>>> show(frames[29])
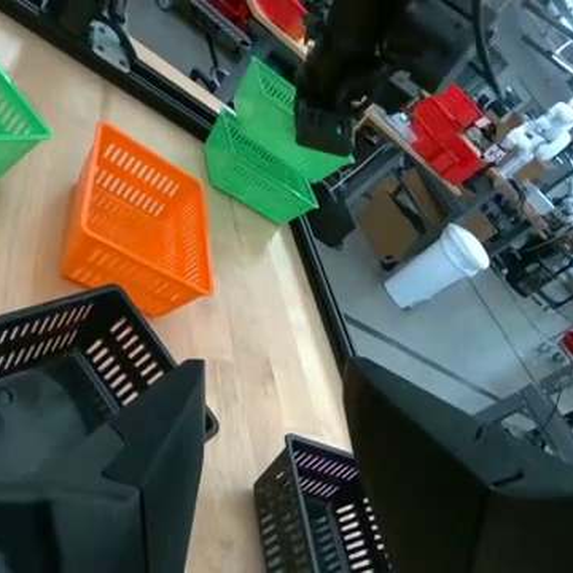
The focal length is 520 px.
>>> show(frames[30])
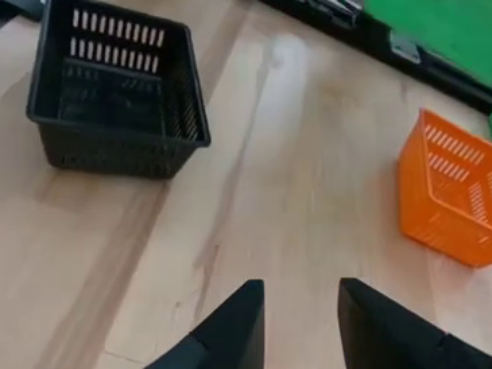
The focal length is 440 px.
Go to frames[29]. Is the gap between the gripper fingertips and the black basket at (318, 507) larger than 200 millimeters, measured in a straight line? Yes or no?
Yes.
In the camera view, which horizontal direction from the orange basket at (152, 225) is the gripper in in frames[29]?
right
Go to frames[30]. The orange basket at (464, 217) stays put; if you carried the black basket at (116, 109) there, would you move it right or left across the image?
right
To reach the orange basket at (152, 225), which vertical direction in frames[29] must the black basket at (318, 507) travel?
up
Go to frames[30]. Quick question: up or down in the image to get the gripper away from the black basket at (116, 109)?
down
